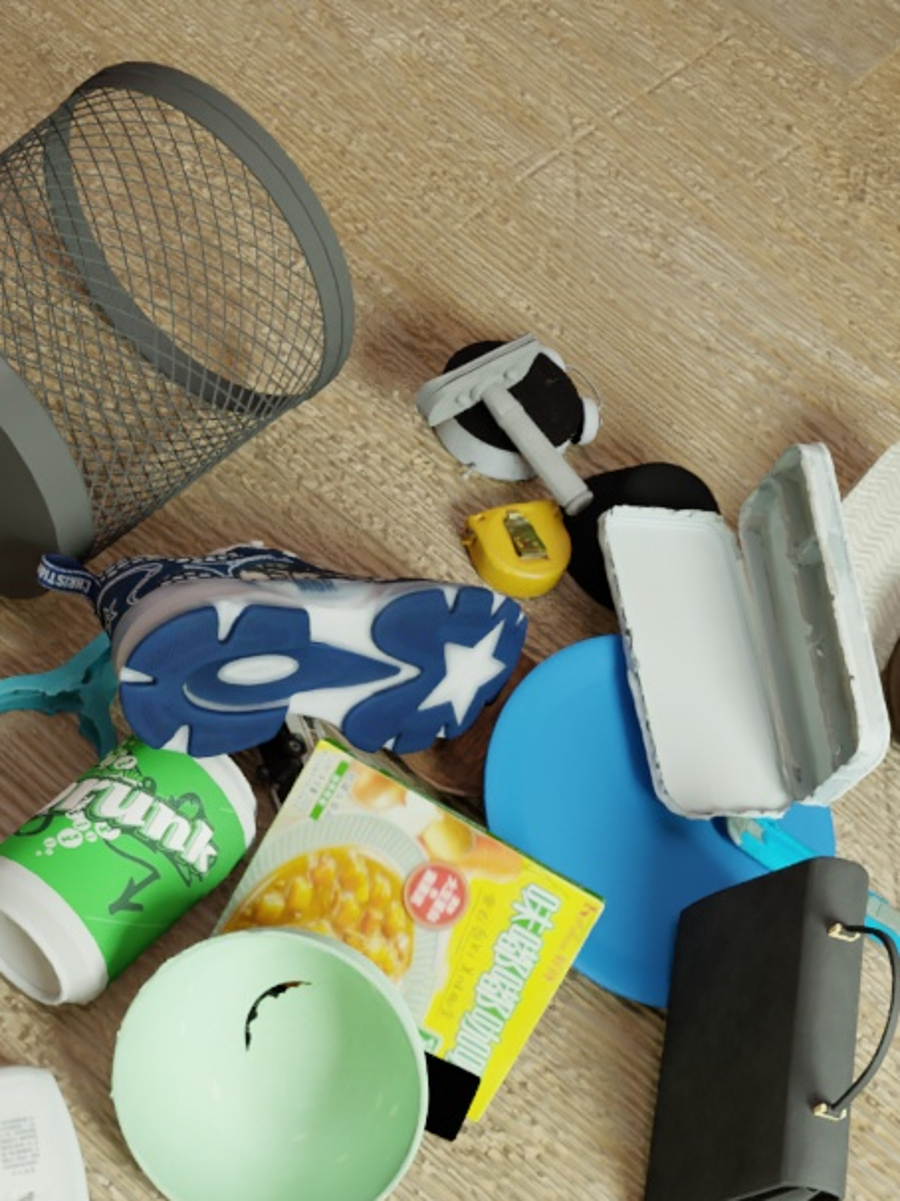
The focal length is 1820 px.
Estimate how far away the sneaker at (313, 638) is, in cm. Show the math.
Opposite edges: (108, 644), (526, 638)
Physical span across the view ≈ 22.4 cm
Span in pixels = √((526 − 108)² + (644 − 638)²) = 418 px
Depth = focal length × physical span / span in pixels = 1820 × 22.4 / 418 = 97.5 cm
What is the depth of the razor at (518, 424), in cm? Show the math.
Opposite edges: (451, 358), (592, 499)
Physical span across the view ≈ 12.4 cm
Span in pixels = √((592 − 451)² + (499 − 358)²) = 199 px
Depth = focal length × physical span / span in pixels = 1820 × 12.4 / 199 = 113.4 cm
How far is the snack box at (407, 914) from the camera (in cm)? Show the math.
Opposite edges: (254, 851), (537, 1026)
Physical span across the view ≈ 17.0 cm
Span in pixels = √((537 − 254)² + (1026 − 851)²) = 333 px
Depth = focal length × physical span / span in pixels = 1820 × 17.0 / 333 = 92.9 cm
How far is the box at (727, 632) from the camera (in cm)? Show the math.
Opposite edges: (767, 475), (839, 799)
Physical span across the view ≈ 18.9 cm
Span in pixels = √((839 − 767)² + (799 − 475)²) = 332 px
Depth = focal length × physical span / span in pixels = 1820 × 18.9 / 332 = 103.6 cm
